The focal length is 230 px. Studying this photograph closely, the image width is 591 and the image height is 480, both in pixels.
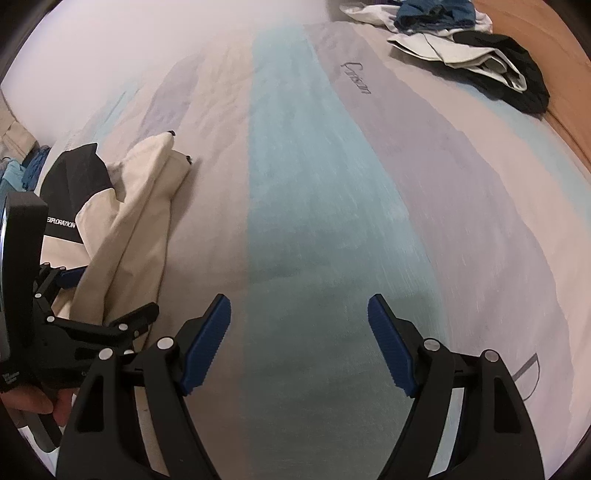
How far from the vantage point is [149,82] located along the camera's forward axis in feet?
1.719

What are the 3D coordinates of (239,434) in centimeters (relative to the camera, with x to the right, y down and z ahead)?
(-4.7, 14.6, 12.6)

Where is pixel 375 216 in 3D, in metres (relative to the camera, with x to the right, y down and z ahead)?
(0.067, -0.024, 0.201)

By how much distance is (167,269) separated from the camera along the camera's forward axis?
0.658ft

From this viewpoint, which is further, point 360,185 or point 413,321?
point 360,185

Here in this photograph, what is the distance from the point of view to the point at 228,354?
0.159 meters

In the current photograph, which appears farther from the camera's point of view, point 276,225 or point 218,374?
point 276,225

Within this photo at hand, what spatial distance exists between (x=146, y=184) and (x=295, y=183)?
16.7 cm

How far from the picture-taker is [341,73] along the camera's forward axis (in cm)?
36.9

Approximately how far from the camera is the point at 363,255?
187mm

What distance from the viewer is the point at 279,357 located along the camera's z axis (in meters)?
0.154

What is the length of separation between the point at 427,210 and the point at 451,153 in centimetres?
12.0

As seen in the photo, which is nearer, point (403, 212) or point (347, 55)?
point (403, 212)

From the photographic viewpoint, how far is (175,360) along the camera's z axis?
6.6cm

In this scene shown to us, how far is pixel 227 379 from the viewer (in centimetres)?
14.9

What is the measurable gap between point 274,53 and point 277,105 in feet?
1.015

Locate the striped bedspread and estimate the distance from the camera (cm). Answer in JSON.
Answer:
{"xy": [314, 184], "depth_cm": 22.5}

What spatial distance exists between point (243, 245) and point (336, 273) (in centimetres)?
8.3
